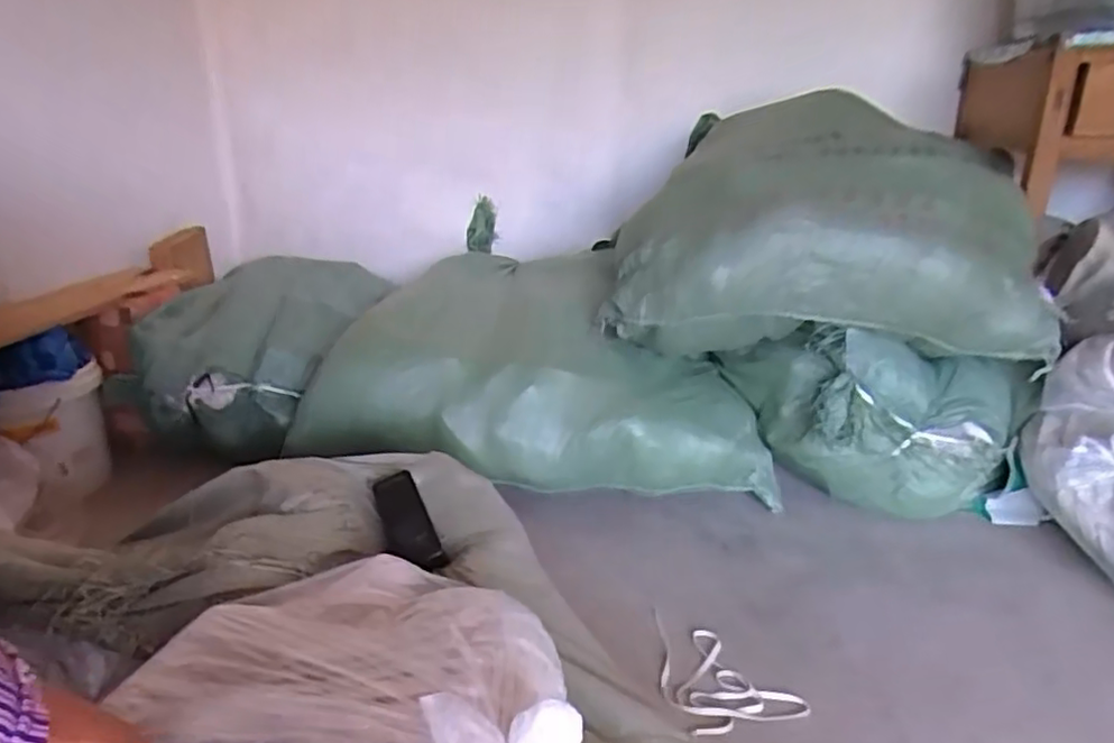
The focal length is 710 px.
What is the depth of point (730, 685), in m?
0.964
